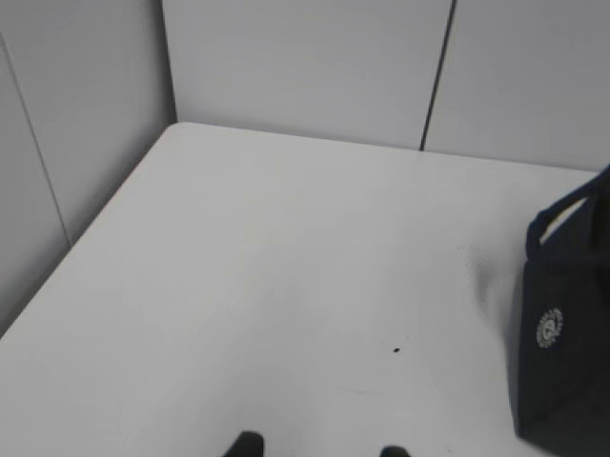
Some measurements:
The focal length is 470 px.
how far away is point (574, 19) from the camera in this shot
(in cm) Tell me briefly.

Point (574, 19) appears at a camera distance of 58.0 centimetres.

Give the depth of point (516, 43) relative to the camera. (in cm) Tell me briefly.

The camera sees point (516, 43) at a depth of 60.6 centimetres.

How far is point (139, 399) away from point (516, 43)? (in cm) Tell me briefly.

Going straight from point (139, 399) to point (516, 43) covers 59.0 centimetres.

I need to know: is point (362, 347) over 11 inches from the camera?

yes

